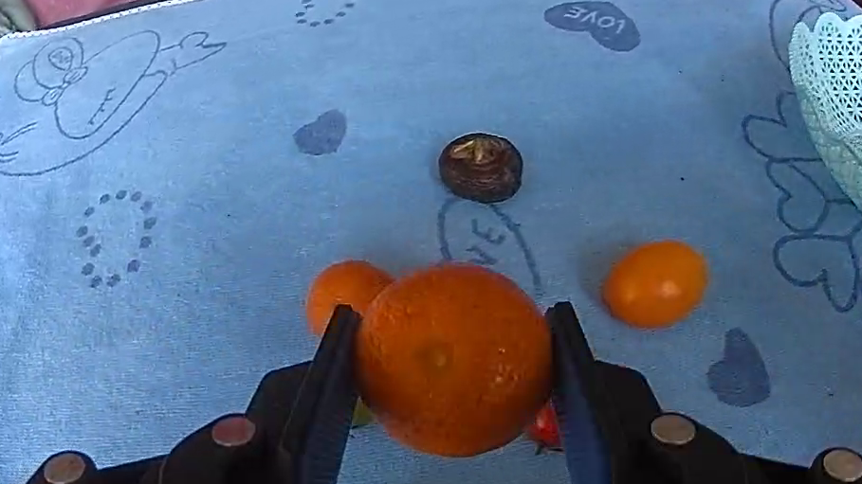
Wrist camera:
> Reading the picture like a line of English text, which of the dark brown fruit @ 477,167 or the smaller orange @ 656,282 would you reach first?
the dark brown fruit
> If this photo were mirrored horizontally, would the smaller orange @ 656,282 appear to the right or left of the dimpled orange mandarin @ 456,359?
left
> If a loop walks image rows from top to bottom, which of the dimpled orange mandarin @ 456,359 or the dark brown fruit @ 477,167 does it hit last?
the dimpled orange mandarin
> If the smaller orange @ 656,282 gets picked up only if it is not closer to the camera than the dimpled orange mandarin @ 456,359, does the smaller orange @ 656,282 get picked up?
yes
